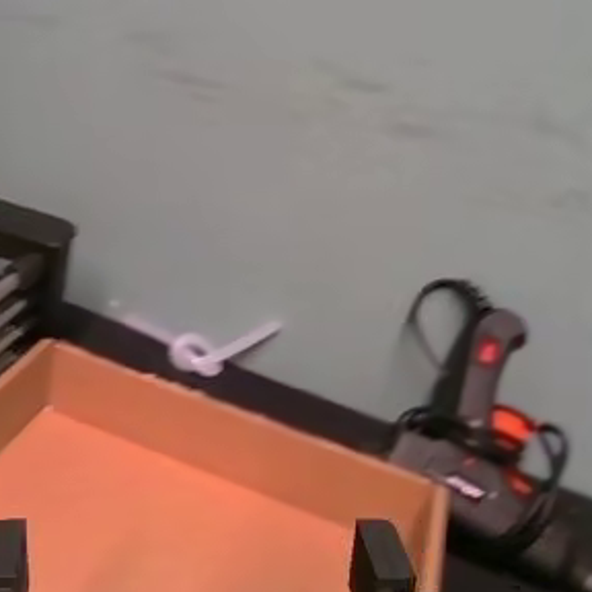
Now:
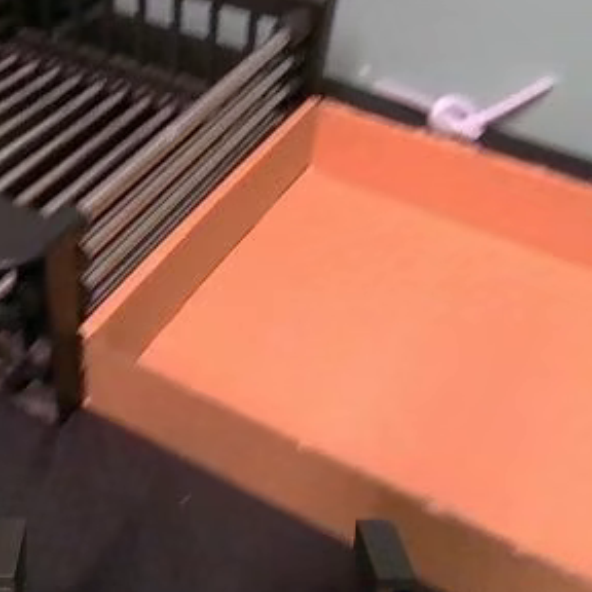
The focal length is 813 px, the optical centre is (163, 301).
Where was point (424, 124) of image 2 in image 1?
[163, 361]
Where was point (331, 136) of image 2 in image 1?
[67, 377]
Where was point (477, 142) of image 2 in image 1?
[208, 385]
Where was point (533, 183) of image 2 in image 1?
[254, 430]
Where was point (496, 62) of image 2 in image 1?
[229, 304]
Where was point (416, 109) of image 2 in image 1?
[159, 344]
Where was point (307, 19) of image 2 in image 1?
[38, 265]
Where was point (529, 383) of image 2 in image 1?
out of view
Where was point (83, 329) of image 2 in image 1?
out of view
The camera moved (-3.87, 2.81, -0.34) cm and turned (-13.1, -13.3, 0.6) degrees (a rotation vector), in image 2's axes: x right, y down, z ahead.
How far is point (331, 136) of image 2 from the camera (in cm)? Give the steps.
Same point in image 1: (67, 377)
Lens distortion: small
With the camera's turn undone = (67, 377) rotated by (13.1, 13.3, -0.6) degrees = (257, 189)
Parallax in x = 257 − 331 = -74 px
Pixels from centre = 257 − 163 = 94 px
Depth = (focal length × move right − pixels from centre × move ahead) / parallax = (813 × (-3.87) − 94 × (-0.34)) / (-74) = (-3146.31 − (-31.96)) / (-74) = -3114.35 / (-74) = 42.1 cm
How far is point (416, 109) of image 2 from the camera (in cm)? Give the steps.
Same point in image 1: (159, 344)
Lens distortion: small
With the camera's turn undone = (159, 344) rotated by (13.1, 13.3, -0.6) degrees = (353, 153)
Parallax in x = 353 − 416 = -63 px
Pixels from centre = 353 − 163 = 190 px
Depth = (focal length × move right − pixels from centre × move ahead) / parallax = (813 × (-3.87) − 190 × (-0.34)) / (-63) = (-3146.31 − (-64.6)) / (-63) = -3081.71 / (-63) = 48.9 cm
